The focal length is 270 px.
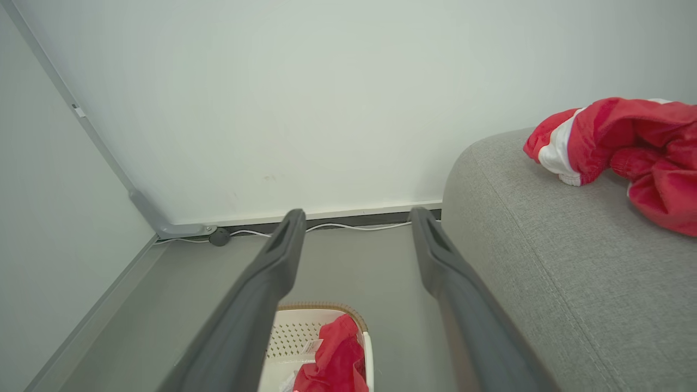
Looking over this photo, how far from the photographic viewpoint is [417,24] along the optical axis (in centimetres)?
49.7

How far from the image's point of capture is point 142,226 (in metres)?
0.755

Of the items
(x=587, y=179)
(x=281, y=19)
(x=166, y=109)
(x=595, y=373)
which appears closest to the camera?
(x=595, y=373)

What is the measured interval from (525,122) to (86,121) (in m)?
1.024

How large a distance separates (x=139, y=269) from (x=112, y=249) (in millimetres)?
104

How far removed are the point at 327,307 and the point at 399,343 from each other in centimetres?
16.6

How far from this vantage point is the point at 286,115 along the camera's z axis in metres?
0.617

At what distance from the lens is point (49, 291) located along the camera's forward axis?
518mm

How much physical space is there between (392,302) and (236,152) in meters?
0.513

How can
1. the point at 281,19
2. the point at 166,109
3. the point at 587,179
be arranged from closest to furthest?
the point at 587,179
the point at 281,19
the point at 166,109

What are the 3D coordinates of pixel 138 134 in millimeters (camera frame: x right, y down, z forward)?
(-524, -148, 660)

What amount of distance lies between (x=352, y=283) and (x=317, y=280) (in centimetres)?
8.8

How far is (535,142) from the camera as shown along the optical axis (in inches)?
12.08

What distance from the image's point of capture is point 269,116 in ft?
2.031

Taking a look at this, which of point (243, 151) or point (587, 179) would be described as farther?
point (243, 151)

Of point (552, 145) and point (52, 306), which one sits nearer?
point (552, 145)

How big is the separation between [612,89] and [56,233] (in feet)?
3.919

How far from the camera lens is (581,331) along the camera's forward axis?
199 mm

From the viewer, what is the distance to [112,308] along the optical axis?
0.648 meters

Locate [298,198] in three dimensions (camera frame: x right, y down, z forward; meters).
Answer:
(-0.140, 0.015, 0.750)

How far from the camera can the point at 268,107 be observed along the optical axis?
1.992 feet

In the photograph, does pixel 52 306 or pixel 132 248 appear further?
pixel 132 248

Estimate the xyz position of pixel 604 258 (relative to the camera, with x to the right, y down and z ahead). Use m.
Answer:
(0.216, 0.055, 0.221)
